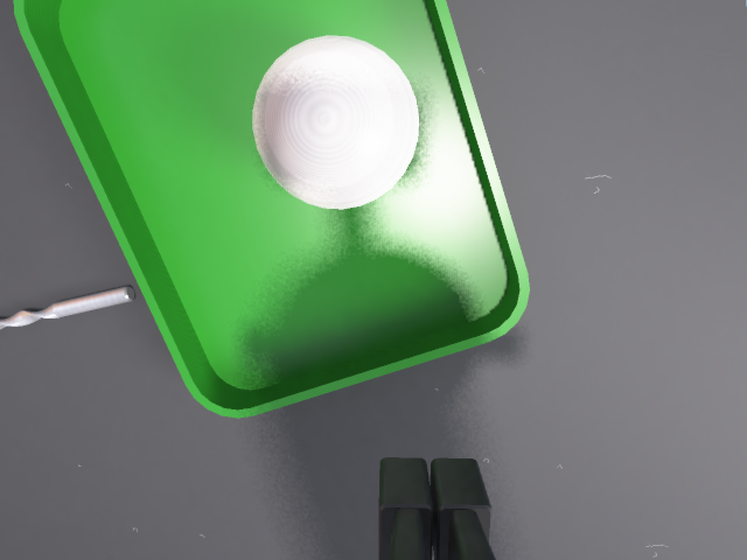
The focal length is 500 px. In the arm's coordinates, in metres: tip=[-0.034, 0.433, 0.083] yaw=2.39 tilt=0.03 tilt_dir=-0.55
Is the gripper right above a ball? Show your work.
Ball: at (335, 121)
Where the gripper would land: (414, 337)
Error right in the image: about -0.027 m
Error up in the image: about 0.086 m
Image right, in the arm's axes = (cos(yaw), sin(yaw)) = (cos(2.39), sin(2.39)) = (-0.731, 0.683)
Image up, in the arm's axes = (-sin(yaw), cos(yaw)) = (-0.683, -0.731)
Move = error right * image right + error up * image up = -0.027 * (-0.731, 0.683) + 0.086 * (-0.683, -0.731) = (-0.039, -0.081) m
Goal = tip + move = (-0.034, 0.433) + (-0.039, -0.081) = (-0.073, 0.352) m
Distance to move = sqrt((-0.039)^2 + (-0.081)^2) = 0.090 m
Lined up (within 0.02 m)? 0.090 >= 0.02, so no
